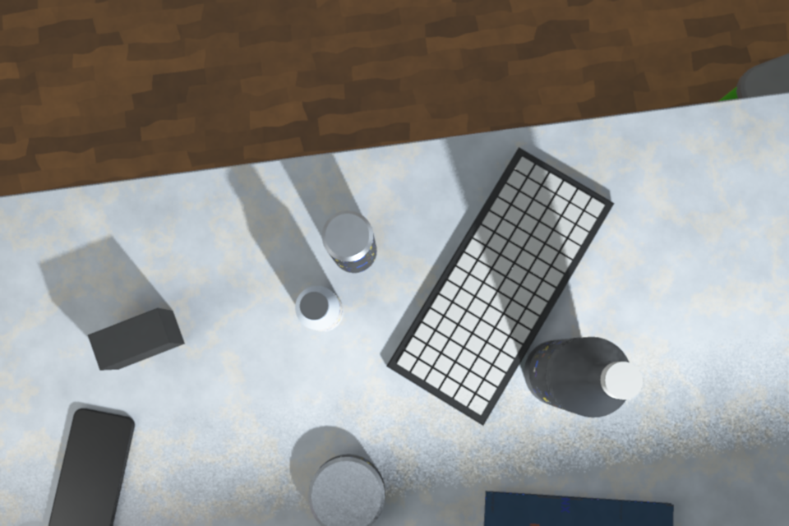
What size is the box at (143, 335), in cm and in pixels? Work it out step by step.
Real size ≈ 9.4 cm
Edge pixels: (94, 355), (176, 323)
Size in the image = √((176 - 94)² + (355 - 323)²) = 88 px
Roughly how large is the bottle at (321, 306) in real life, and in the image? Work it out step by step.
Real size ≈ 4.6 cm
Edge pixels: (303, 324), (334, 294)
Size in the image = √((334 - 303)² + (324 - 294)²) = 43 px
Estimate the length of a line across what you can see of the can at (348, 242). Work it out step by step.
Real size ≈ 5.0 cm
Edge pixels: (331, 255), (371, 227)
Size in the image = √((371 - 331)² + (255 - 227)²) = 49 px
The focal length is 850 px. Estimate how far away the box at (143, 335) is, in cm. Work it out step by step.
Depth = focal length × real size / size in the image = 850 × 9.4 / 88 = 90.8 cm
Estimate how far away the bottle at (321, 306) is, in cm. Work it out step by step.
Depth = focal length × real size / size in the image = 850 × 4.6 / 43 = 90.9 cm
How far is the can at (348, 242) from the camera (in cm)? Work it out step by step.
Depth = focal length × real size / size in the image = 850 × 5.0 / 49 = 86.7 cm
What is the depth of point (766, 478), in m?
0.968
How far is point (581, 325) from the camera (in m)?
0.989
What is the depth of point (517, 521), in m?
0.956
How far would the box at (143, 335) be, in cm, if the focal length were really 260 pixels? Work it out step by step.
Depth = focal length × real size / size in the image = 260 × 9.4 / 88 = 27.8 cm
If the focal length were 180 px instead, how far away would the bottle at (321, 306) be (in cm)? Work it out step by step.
Depth = focal length × real size / size in the image = 180 × 4.6 / 43 = 19.3 cm
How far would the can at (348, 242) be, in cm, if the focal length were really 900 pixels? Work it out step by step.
Depth = focal length × real size / size in the image = 900 × 5.0 / 49 = 91.8 cm
